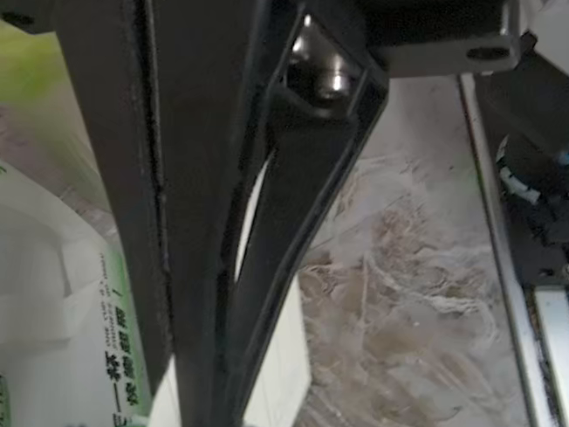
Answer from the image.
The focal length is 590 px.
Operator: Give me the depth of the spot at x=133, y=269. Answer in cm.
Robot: About 10.5 centimetres.
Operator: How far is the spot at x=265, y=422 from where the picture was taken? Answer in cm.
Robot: About 13.0 centimetres.
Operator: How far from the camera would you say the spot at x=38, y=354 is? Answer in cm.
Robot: About 35.4 centimetres.
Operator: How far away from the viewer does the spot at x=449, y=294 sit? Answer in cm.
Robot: About 52.8 centimetres.
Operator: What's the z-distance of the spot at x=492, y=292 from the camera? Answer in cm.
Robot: About 52.6 centimetres.
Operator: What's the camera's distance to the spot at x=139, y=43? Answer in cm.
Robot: About 9.9 centimetres.
